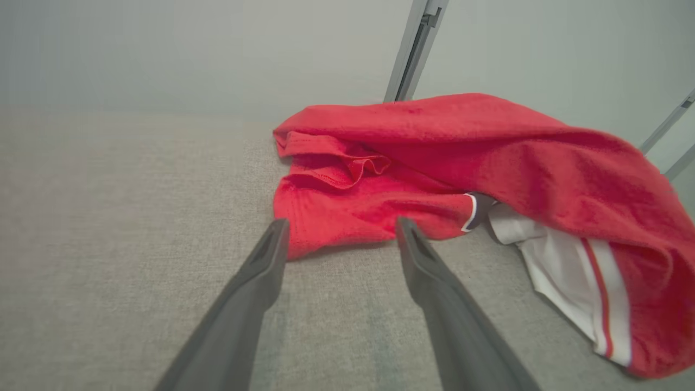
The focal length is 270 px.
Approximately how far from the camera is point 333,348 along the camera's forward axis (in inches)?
4.79

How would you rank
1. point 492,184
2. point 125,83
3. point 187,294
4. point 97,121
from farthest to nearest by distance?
point 125,83 > point 97,121 > point 492,184 > point 187,294

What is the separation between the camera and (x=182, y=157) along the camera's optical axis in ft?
0.667

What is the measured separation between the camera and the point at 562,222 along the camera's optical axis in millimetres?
159

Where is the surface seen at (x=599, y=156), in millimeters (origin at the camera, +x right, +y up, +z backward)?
(155, 32, -158)

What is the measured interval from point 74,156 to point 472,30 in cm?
67.1

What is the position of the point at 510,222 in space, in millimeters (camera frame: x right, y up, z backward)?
(116, -11, -189)

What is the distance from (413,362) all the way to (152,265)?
0.138m

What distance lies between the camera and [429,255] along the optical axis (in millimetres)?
84

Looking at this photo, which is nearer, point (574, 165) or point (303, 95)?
point (574, 165)

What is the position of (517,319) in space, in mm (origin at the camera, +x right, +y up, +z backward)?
(99, -66, -154)

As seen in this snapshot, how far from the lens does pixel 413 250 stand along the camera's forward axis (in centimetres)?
8.7

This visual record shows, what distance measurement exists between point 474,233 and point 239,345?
0.188 m

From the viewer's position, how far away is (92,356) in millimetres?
98

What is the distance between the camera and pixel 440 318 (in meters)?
0.068

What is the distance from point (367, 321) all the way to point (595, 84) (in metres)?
0.954

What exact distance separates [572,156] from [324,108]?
0.188m

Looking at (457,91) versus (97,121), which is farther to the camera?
(457,91)

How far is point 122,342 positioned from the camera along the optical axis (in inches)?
4.09

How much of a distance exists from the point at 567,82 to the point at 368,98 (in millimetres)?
543

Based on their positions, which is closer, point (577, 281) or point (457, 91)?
point (577, 281)

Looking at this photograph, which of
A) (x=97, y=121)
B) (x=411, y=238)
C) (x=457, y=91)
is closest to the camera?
(x=411, y=238)

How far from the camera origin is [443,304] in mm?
69
